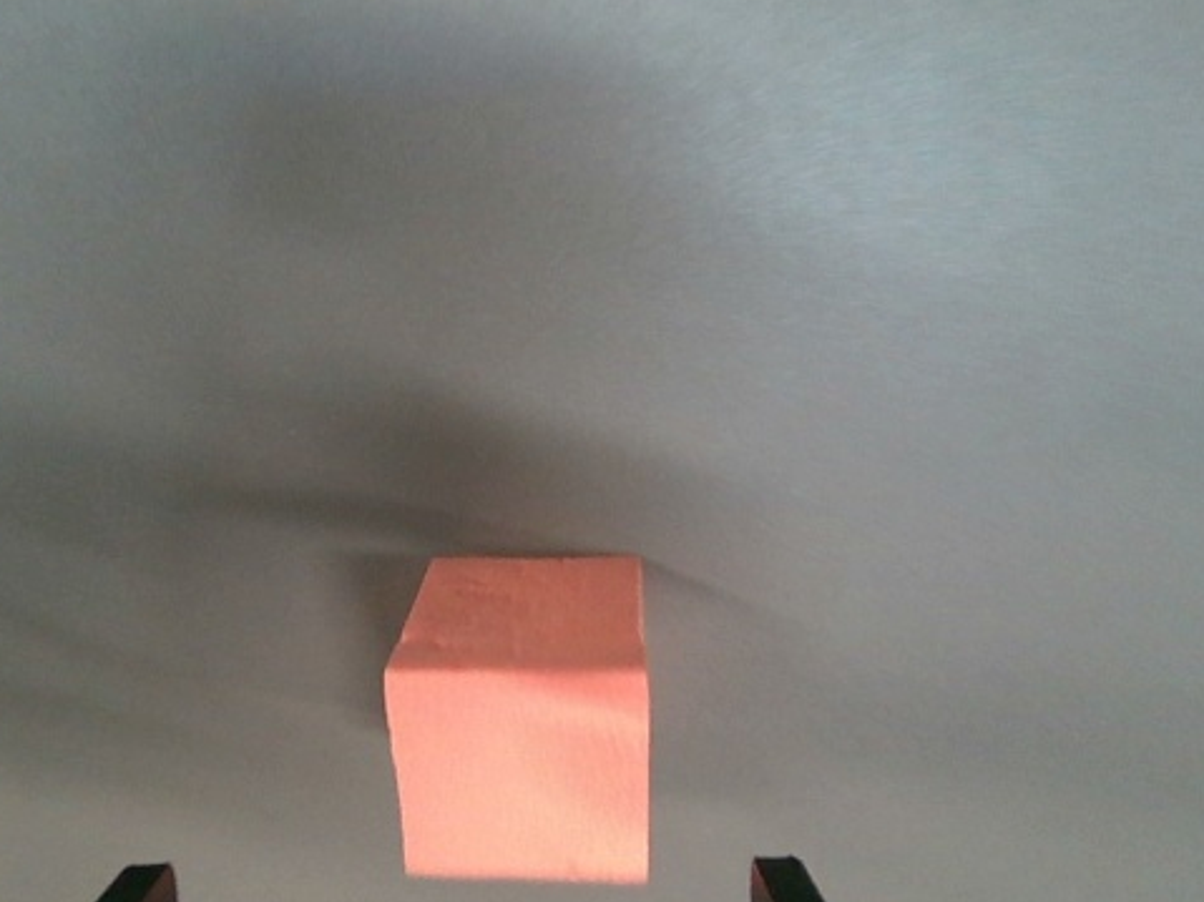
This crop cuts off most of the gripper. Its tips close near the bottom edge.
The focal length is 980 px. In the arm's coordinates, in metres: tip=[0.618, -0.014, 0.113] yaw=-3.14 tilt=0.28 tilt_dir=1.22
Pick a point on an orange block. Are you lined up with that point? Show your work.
Orange block: at (516, 674)
Going straight down, the gripper lands at: (503, 711)
Gap right in the image ≈ 0.003 m
Gap up in the image ≈ 0.009 m
Image right, in the arm's axes = (cos(yaw), sin(yaw)) = (cos(-3.14), sin(-3.14)) = (-1.000, -0.002)
Image up, in the arm's axes = (-sin(yaw), cos(yaw)) = (0.002, -1.000)
Move = gap right × image right + gap up × image up = 0.003 × (-1.000, -0.002) + 0.009 × (0.002, -1.000) = (-0.003, -0.009) m
Goal = tip + move = (0.618, -0.014) + (-0.003, -0.009) = (0.615, -0.023) m
Length of the move = √((-0.003)² + (-0.009)²) = 0.009 m
Lined up (within 0.02 m)? 0.009 < 0.02, so yes
